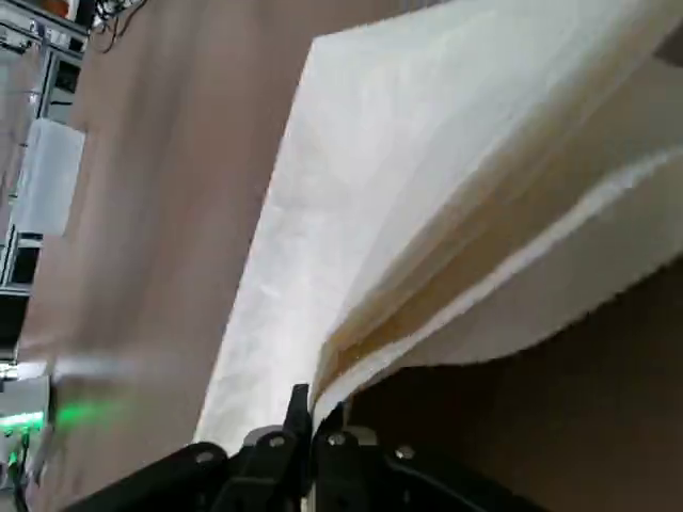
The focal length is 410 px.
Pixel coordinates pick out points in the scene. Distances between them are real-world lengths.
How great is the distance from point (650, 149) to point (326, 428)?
0.536 ft

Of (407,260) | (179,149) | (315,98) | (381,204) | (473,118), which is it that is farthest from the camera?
(179,149)

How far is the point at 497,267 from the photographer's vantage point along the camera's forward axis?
0.587 feet

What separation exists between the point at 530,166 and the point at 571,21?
0.065m

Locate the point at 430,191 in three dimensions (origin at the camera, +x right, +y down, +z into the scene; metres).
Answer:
(0.047, -0.035, 0.220)

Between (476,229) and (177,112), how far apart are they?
0.565m

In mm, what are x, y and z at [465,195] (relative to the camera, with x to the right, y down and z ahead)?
(53, -27, 179)

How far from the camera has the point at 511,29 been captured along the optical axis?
201mm

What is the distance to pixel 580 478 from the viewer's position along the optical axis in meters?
0.188

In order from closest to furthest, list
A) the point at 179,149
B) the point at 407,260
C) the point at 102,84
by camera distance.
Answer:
the point at 407,260, the point at 179,149, the point at 102,84

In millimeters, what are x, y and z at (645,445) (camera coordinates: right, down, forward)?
(128, 80, 174)

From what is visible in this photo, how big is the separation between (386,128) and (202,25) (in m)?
0.483

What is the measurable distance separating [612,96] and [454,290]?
0.337 ft

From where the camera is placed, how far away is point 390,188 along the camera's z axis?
0.827 ft

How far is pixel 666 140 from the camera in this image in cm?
16.2

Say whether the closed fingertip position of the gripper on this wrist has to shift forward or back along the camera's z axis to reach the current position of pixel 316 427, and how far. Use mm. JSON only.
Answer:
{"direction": "back", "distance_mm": 36}

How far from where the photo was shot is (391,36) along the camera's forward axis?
0.278 m

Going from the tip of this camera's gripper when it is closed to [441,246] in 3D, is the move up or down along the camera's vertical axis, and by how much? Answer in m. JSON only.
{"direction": "up", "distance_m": 0.059}

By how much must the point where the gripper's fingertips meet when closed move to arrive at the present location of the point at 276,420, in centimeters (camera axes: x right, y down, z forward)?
(-3.6, 5.5, 12.1)

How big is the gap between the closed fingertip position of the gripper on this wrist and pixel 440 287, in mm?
67

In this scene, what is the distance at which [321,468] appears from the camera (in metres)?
0.096

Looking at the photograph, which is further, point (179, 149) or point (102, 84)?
point (102, 84)

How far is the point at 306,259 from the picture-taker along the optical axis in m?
0.303

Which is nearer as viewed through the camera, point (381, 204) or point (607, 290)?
point (607, 290)

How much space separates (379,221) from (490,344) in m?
0.095

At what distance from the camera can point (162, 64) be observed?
70.3cm

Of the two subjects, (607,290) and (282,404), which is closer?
(607,290)
